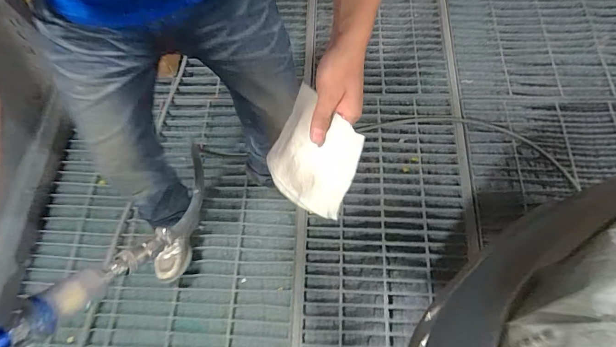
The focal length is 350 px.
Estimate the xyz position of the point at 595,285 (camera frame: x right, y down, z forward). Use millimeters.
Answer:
(327, 128, 403)

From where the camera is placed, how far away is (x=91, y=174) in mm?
1277

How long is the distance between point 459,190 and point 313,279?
0.586 meters

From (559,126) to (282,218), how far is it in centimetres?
109.0

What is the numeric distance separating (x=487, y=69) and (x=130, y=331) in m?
1.603

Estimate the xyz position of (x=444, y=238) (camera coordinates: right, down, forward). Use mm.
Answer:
(444, 210, 1153)

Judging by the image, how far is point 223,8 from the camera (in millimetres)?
601

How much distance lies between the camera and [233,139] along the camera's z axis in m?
1.340

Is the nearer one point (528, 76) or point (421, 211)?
point (421, 211)

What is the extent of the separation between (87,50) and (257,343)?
2.862 ft

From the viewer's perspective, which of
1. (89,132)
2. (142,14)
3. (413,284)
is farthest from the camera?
(413,284)

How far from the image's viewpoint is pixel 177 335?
1067mm

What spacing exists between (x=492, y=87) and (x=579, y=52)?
0.486 metres

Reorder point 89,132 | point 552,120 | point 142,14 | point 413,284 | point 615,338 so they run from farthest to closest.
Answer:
point 552,120, point 413,284, point 89,132, point 142,14, point 615,338

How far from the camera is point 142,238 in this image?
1.194 meters

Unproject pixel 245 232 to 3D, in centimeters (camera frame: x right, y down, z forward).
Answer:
(-21.1, 20.0, 119.0)

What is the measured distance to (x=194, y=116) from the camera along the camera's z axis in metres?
1.385

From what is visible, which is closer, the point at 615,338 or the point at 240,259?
the point at 615,338

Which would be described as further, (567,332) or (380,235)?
(380,235)

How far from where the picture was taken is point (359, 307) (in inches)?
43.42

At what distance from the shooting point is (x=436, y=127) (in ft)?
4.333

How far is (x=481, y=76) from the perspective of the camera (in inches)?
57.24

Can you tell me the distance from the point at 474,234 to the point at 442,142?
0.348 m
